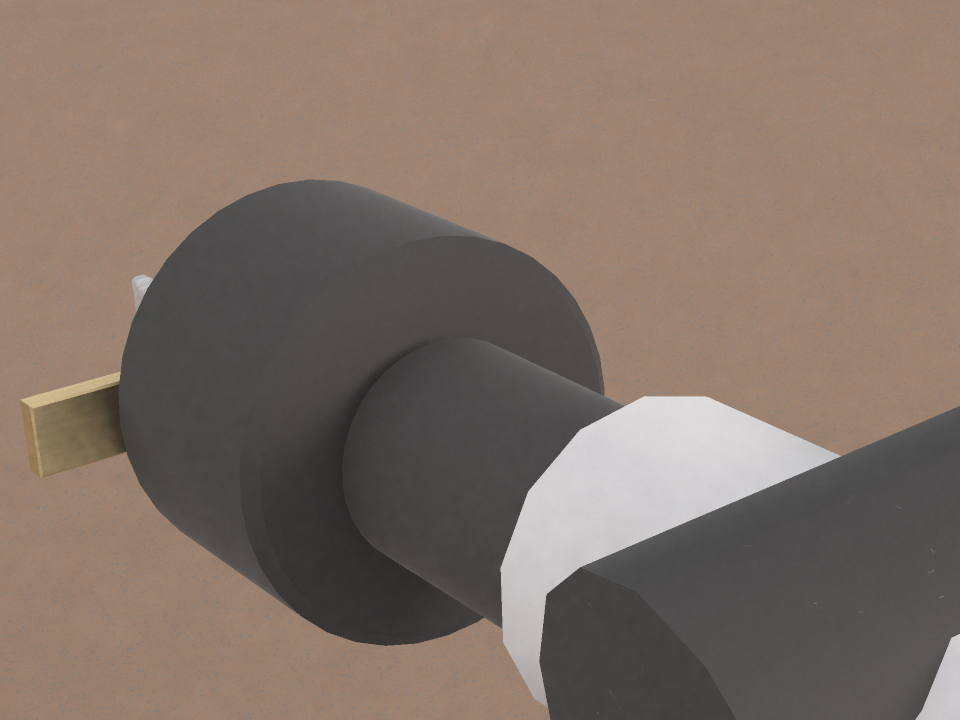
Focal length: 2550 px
[request] How far does the surface at column 704, row 219 sit from the surface at column 836, row 439?
[reply] Roughly 15.2in in a straight line.
[request] What distance is the surface at column 539, row 707 from the camera at?
[reply] It's roughly 82.5in from the lens.
[request] The surface at column 290, row 307 is how far from the camera?
[reply] Somewhere near 19.1in.
